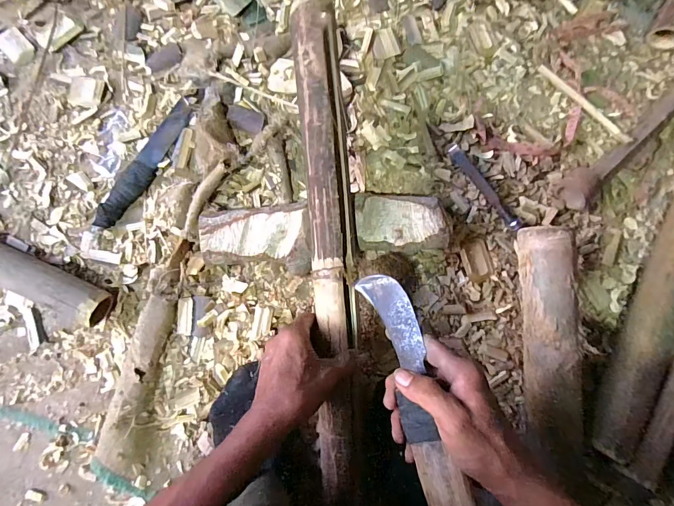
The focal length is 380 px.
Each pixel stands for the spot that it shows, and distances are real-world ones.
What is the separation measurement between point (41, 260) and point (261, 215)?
0.302 metres

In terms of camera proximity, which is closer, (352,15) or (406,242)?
(406,242)

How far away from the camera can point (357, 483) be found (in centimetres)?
44.6

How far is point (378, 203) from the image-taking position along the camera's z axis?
507mm

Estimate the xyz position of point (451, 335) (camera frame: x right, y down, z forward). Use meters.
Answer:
(0.161, 0.117, 0.535)

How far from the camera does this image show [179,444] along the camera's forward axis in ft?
1.621

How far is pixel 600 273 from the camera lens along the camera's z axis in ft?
1.840

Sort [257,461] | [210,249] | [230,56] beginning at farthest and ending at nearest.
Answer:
[230,56], [210,249], [257,461]

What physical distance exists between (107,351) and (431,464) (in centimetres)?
42.4

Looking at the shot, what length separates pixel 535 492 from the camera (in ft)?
0.999

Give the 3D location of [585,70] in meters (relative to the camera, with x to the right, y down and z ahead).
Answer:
(0.392, -0.289, 0.600)

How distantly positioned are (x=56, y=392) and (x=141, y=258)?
20.2cm

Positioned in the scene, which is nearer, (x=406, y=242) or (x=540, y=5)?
(x=406, y=242)

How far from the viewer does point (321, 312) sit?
456mm

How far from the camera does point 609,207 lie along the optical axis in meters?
0.577

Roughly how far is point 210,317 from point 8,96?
1.437 ft

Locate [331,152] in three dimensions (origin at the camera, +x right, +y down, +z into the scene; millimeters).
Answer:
(-8, -121, 450)

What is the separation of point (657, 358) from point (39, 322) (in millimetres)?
808

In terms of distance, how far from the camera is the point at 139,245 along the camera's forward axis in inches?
20.30

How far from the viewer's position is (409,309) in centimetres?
39.2

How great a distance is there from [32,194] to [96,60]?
0.714 ft

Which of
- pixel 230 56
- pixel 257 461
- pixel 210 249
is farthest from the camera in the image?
pixel 230 56
